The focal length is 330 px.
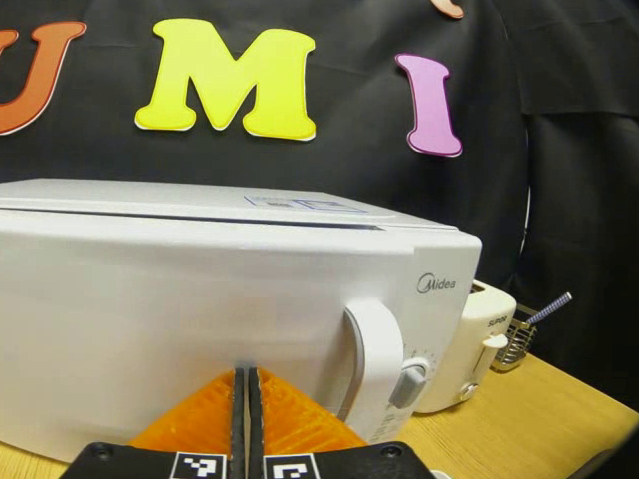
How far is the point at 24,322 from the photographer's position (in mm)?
90

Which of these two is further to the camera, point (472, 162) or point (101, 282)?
point (472, 162)

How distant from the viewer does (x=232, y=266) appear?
116 mm

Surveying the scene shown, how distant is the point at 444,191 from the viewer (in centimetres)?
69.9

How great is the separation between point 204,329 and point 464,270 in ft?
0.47

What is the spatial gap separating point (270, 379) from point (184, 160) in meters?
0.49

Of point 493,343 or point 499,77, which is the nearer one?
point 493,343

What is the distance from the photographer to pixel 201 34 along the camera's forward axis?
1.522 ft

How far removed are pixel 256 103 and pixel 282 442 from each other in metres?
0.58

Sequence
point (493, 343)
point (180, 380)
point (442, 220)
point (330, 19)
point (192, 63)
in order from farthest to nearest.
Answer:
point (442, 220)
point (330, 19)
point (192, 63)
point (493, 343)
point (180, 380)

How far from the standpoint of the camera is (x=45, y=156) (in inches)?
14.98

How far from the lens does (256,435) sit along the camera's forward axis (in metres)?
0.08

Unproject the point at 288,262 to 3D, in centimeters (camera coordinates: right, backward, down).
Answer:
(-1.2, -12.4, 1.0)

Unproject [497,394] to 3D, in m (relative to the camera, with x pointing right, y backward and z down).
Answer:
(0.254, -0.337, 0.234)

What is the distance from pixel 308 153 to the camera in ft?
1.85

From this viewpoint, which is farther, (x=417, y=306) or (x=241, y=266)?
(x=417, y=306)

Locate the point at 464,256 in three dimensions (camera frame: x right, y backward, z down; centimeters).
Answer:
(8.4, -17.2, 1.1)

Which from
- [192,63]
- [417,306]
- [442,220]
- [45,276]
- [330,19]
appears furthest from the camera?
[442,220]

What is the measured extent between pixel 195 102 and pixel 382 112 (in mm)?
370

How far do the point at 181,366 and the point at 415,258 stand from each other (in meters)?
0.12

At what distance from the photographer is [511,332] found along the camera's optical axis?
1.272ft

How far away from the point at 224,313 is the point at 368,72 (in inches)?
25.78

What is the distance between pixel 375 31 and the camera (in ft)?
1.91
